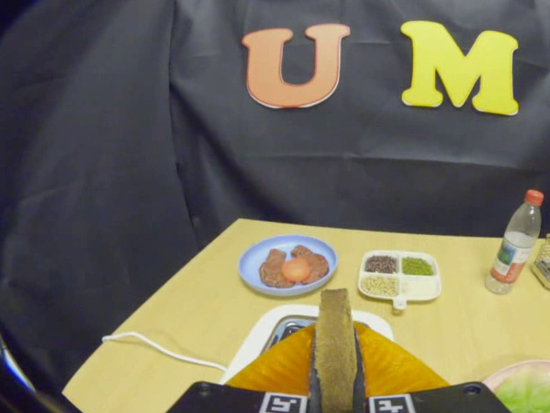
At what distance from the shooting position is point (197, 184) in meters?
0.890

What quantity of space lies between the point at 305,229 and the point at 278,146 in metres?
0.290

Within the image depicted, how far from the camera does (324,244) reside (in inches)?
22.44

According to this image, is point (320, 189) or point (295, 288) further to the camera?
point (320, 189)

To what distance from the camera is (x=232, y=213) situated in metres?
0.909

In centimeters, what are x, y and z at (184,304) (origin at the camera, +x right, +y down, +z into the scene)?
(-18.1, 20.3, 45.1)

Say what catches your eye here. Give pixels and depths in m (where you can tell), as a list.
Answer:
- leafy greens (529, 400)
- white toaster (272, 328)
- white cable (156, 346)
- blue plate (251, 258): 0.571 m
- plastic bottle (514, 247): 0.316 m

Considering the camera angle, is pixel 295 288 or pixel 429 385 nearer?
pixel 429 385

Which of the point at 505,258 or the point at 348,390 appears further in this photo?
the point at 505,258

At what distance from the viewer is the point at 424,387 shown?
0.063 m

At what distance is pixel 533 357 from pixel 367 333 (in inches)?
14.79

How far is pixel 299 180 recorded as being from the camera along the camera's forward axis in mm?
801

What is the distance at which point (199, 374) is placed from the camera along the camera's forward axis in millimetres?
295

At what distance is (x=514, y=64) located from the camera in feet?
1.401

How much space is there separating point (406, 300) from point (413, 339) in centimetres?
8.8

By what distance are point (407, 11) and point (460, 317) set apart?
2.946 feet

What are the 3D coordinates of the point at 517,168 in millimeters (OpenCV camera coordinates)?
(692, -134, 540)

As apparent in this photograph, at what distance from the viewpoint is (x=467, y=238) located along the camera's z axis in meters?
0.563
